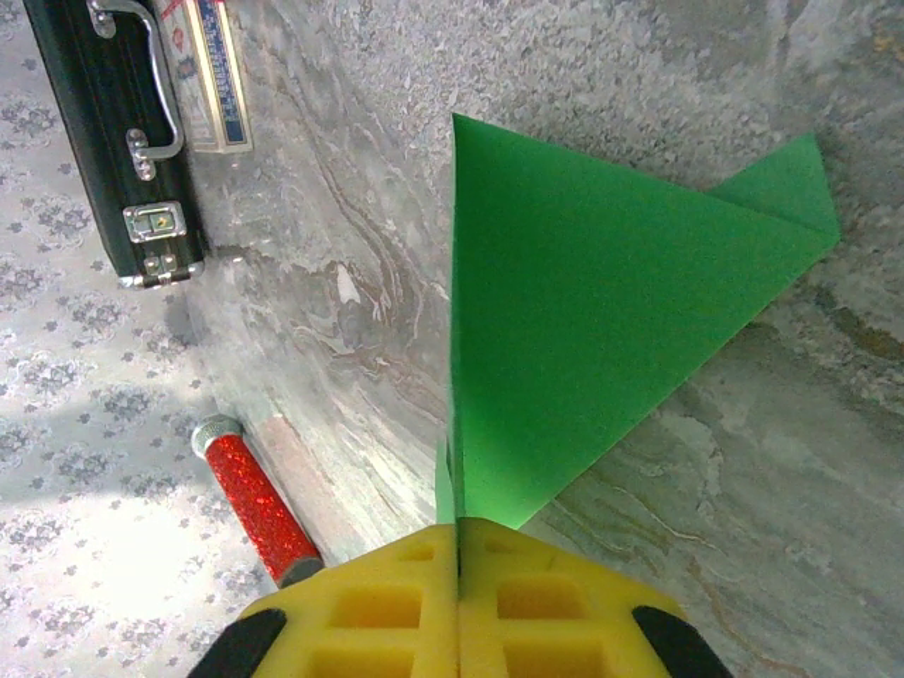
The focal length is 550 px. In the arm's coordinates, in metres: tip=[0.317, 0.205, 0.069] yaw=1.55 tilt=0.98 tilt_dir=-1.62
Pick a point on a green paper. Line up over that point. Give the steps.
Green paper: pixel (603, 276)
Where the gripper would land: (662, 441)
Offset right in the image ≈ -0.011 m
Offset up in the image ≈ 0.037 m
Image right, in the arm's axes = (cos(yaw), sin(yaw)) = (cos(1.55), sin(1.55)) = (0.021, 1.000)
Image up, in the arm's axes = (-sin(yaw), cos(yaw)) = (-1.000, 0.021)
Move = offset right × image right + offset up × image up = -0.011 × (0.021, 1.000) + 0.037 × (-1.000, 0.021) = (-0.037, -0.010) m
Goal = tip + move = (0.317, 0.205) + (-0.037, -0.010) = (0.280, 0.195) m
Distance to move = √((-0.037)² + (-0.010)²) = 0.038 m
Lined up before the move (within 0.02 m)? 0.038 ≥ 0.02, so no
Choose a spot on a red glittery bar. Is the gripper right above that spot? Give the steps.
Red glittery bar: pixel (280, 540)
Where the gripper would land: (662, 441)
Offset right in the image ≈ -0.314 m
Offset up in the image ≈ -0.262 m
Image right, in the arm's axes = (cos(yaw), sin(yaw)) = (cos(1.55), sin(1.55)) = (0.021, 1.000)
Image up, in the arm's axes = (-sin(yaw), cos(yaw)) = (-1.000, 0.021)
Move = offset right × image right + offset up × image up = -0.314 × (0.021, 1.000) + (-0.262) × (-1.000, 0.021) = (0.255, -0.320) m
Goal = tip + move = (0.317, 0.205) + (0.255, -0.320) = (0.572, -0.115) m
Distance to move = √(0.255² + (-0.320)²) = 0.409 m
Lined up (within 0.02 m)? 0.409 ≥ 0.02, so no
